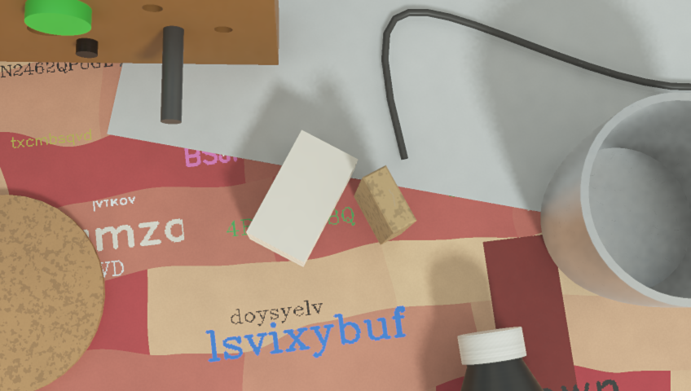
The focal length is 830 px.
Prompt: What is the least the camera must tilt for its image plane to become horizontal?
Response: About 9 degrees.

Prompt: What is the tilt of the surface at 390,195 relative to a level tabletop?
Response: About 0 degrees.

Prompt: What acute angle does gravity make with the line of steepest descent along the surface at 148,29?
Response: About 0 degrees.

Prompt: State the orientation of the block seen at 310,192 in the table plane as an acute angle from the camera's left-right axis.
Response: About 63 degrees.

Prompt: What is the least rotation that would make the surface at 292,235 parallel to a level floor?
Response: About 0 degrees.

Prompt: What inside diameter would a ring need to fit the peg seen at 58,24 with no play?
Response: About 1 inch.

